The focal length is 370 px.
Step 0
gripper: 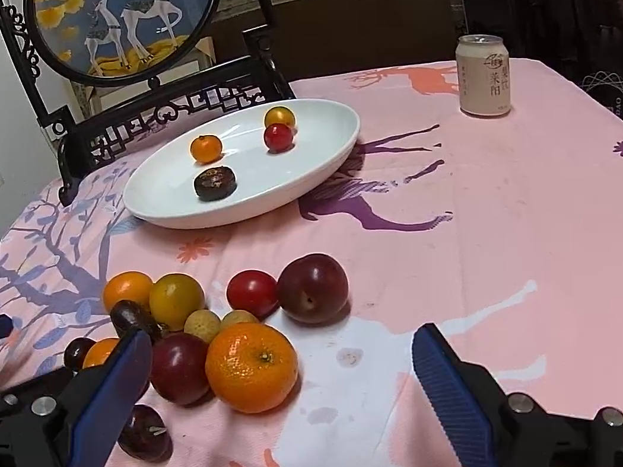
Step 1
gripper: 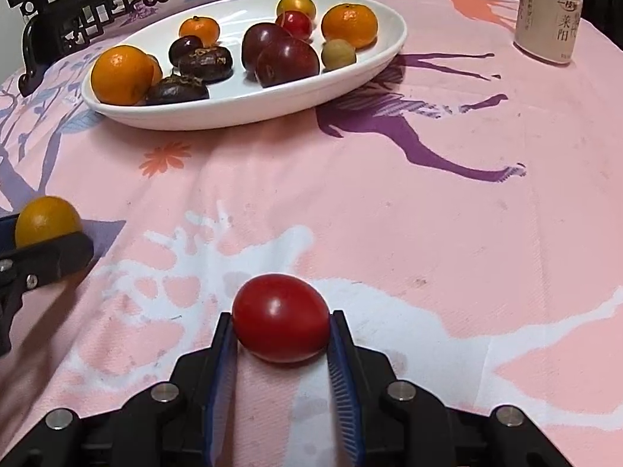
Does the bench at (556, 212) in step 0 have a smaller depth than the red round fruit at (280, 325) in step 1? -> No
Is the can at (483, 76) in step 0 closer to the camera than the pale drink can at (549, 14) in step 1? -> No
